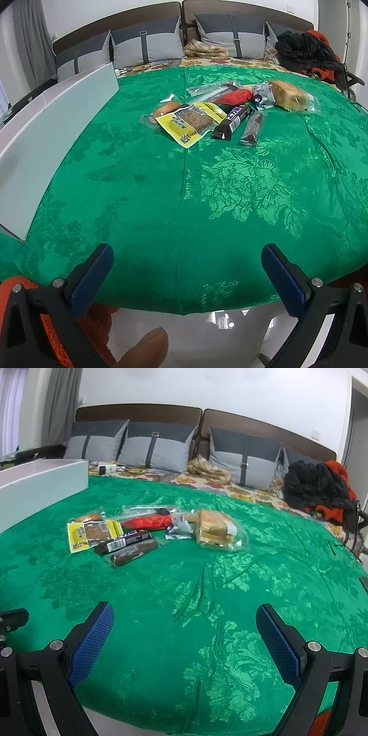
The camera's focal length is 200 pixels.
Input: what depth is the point at (43, 460) at
(in centimetres) Answer in JSON.
Output: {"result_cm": 53.5}
Input: Along the viewing direction, how far away is the point at (327, 639) (centimetres)? Answer in JSON.
Output: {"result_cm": 20.3}
Input: I wonder if the point at (145, 627) is further away from the camera than the point at (211, 398). Answer in JSON.
Output: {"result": false}
Input: Order the point at (185, 543) and the point at (178, 424) by distance to the camera: which is closest? Answer in JSON.
Output: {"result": "point at (185, 543)"}
Input: How far off is the point at (48, 409) from whoever took this picture (centimetres)? Answer in JSON.
Output: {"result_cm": 118.2}
Input: distance from the point at (211, 398) to the point at (48, 409) (centimetres)? Answer in JSON.
Output: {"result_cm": 156.1}
Input: Find the distance between the point at (43, 460) and the point at (327, 639). (in centimetres) Answer in JSON.
Output: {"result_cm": 93.4}
